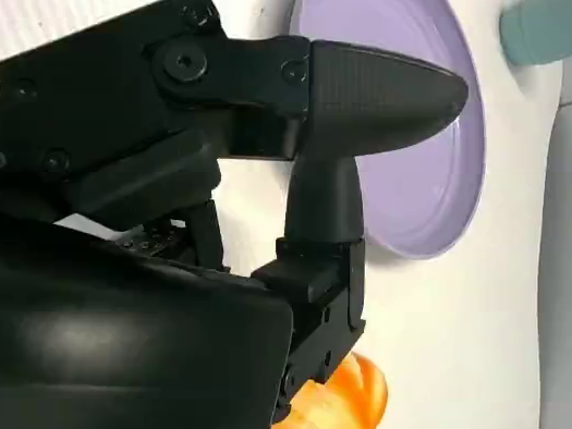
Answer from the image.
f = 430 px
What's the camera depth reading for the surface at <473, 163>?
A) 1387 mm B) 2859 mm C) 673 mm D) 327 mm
D
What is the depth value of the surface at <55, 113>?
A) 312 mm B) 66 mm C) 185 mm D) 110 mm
B
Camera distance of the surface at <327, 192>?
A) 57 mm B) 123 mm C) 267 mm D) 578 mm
B
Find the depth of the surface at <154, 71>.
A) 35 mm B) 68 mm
B
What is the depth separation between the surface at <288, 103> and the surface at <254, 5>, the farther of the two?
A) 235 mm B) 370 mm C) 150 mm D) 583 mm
C
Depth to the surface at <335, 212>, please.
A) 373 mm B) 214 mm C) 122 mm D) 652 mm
C
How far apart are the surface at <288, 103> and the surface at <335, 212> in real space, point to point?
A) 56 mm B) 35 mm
A
